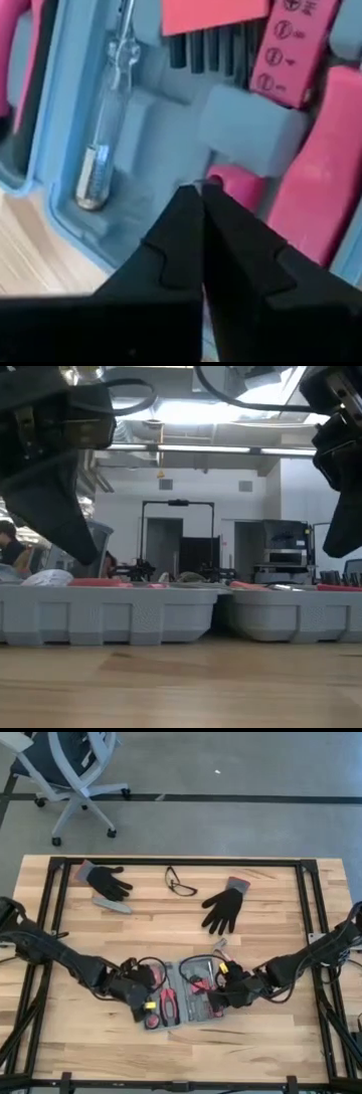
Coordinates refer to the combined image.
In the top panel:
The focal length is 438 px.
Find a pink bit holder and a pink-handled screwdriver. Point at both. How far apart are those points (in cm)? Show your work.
Pink bit holder: at (303, 8), depth ≈ 11.9 cm
Pink-handled screwdriver: at (330, 151), depth ≈ 11.3 cm
Offset across the image ≈ 3.9 cm
Depth offset = 11.9 - 11.3 = 0.6 cm
Straight-line distance = sqrt(offset across the image^2 + depth offset^2) = sqrt(3.9^2 + 0.6^2) = 3.9 cm
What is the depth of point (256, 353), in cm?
6.8
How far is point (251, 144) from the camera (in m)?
0.130
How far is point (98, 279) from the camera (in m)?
0.205
